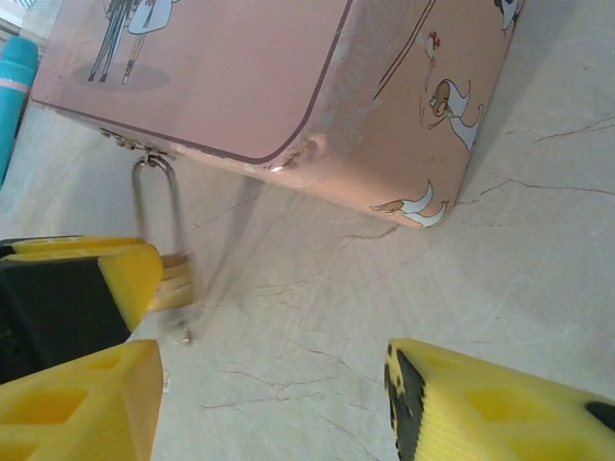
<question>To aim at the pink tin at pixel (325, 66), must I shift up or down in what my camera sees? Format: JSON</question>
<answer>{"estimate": "up"}</answer>
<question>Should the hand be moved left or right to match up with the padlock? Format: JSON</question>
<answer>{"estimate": "left"}</answer>
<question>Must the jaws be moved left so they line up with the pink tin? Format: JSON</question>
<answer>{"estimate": false}</answer>
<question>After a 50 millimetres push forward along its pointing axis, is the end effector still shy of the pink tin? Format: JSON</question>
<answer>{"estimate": false}</answer>
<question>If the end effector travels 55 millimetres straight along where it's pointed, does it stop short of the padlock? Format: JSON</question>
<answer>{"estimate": true}</answer>
